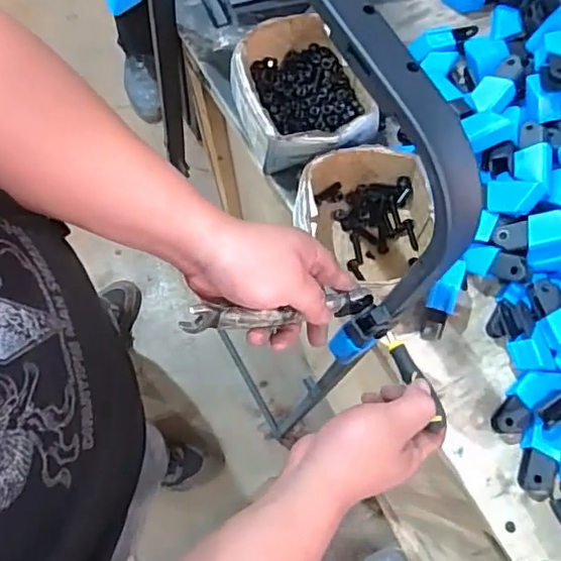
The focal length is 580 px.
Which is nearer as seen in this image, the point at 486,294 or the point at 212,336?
the point at 486,294

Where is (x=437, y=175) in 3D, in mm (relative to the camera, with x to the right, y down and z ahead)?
(102, -69, 380)

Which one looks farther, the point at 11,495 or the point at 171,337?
the point at 171,337

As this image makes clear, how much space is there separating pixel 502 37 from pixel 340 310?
47.0 cm

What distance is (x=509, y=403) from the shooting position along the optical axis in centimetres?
59.8

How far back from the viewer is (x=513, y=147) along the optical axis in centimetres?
64.4

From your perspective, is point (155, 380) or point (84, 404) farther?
point (155, 380)

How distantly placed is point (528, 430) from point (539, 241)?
0.194 meters

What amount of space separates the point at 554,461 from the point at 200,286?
0.405 meters

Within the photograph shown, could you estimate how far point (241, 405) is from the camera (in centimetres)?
136.5

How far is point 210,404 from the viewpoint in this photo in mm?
1371

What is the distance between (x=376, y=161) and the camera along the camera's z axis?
636 mm

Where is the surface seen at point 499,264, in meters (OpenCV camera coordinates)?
(0.233, -0.017, 0.619)

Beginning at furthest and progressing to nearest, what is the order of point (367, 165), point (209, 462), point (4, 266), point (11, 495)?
point (209, 462) > point (367, 165) > point (4, 266) > point (11, 495)

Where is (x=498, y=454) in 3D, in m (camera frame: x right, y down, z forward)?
(0.228, 0.182, 0.608)

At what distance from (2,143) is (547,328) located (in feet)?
1.738

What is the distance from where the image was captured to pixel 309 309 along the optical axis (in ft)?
1.451

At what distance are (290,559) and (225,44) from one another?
0.624 metres

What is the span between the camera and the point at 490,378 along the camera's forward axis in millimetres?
632

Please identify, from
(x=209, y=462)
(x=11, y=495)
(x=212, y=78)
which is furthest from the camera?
(x=209, y=462)

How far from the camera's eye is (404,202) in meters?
0.676

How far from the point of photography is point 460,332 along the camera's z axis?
649 mm

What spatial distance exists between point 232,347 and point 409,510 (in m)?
0.537
